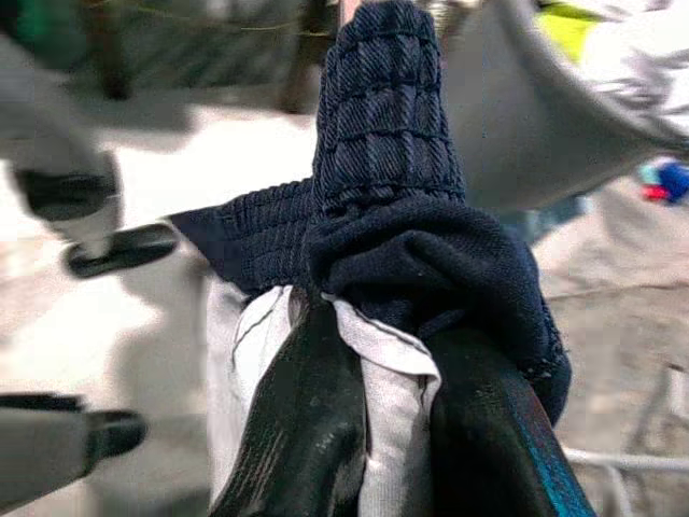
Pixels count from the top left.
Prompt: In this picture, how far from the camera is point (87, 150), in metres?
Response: Close to 0.449 m.

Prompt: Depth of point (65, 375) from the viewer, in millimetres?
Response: Close to 716 mm.

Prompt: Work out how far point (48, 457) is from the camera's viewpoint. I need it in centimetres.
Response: I'd say 37.3 cm.

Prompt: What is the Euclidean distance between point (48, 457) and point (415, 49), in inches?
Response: I get 17.6 in.

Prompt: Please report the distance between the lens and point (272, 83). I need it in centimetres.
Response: Depth: 100.4 cm.

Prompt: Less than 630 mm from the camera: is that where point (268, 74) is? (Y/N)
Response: N.

